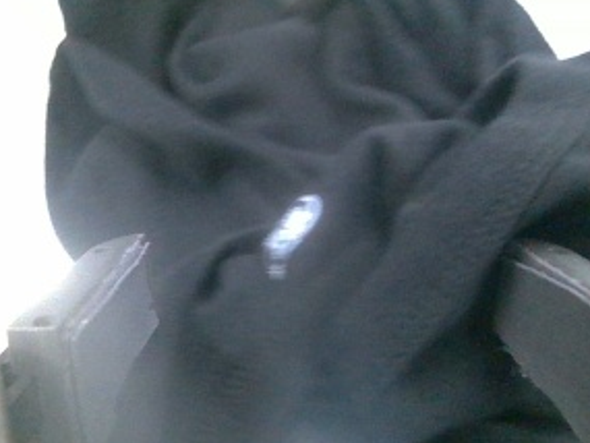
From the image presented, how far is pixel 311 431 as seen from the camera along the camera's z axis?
0.329ft

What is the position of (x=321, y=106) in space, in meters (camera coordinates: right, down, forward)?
(0.011, -0.046, 0.180)

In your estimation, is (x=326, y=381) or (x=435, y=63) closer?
(x=326, y=381)

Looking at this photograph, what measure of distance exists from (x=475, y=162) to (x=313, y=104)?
0.317 ft

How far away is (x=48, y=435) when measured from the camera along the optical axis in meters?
0.07

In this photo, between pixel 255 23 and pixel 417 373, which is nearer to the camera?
pixel 417 373

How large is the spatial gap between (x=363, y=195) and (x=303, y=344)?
40 millimetres

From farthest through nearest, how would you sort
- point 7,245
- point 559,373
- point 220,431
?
point 7,245
point 220,431
point 559,373

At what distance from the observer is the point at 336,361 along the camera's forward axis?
0.09 meters

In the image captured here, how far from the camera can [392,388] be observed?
0.09 meters

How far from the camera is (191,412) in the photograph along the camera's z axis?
0.341 feet

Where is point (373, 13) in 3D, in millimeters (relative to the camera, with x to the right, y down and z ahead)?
(32, -85, 185)

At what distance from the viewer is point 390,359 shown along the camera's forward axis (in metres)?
0.09

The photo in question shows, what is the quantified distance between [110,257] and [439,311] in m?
0.07

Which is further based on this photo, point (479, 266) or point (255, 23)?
point (255, 23)

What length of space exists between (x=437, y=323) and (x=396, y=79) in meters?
0.12

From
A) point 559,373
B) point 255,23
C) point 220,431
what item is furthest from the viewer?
point 255,23

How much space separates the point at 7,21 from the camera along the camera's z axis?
0.24 meters

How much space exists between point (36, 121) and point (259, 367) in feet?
0.55

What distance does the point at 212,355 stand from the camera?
106mm

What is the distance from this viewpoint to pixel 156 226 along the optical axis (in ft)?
0.50

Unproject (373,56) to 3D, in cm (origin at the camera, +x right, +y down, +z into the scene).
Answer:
(3.2, -6.8, 18.7)

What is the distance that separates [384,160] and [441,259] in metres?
0.04
